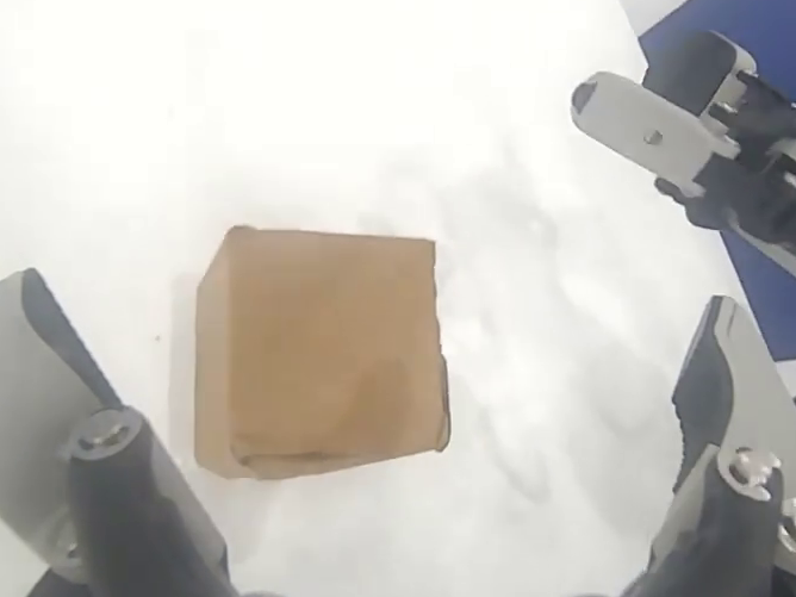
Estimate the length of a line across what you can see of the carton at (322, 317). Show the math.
Actual size ≈ 8.3 cm
Edges: (322, 232), (322, 473)
Size in pixels = 473 − 232 = 241 px
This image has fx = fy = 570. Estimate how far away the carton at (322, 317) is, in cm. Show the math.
Depth = focal length × actual size ÷ size in pixels = 570 × 8.3 ÷ 241 = 19.6 cm
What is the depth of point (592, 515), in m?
0.34
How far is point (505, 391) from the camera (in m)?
0.34
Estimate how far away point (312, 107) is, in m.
0.32
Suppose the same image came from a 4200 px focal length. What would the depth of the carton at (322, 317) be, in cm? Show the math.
Depth = focal length × actual size ÷ size in pixels = 4200 × 8.3 ÷ 241 = 144.6 cm
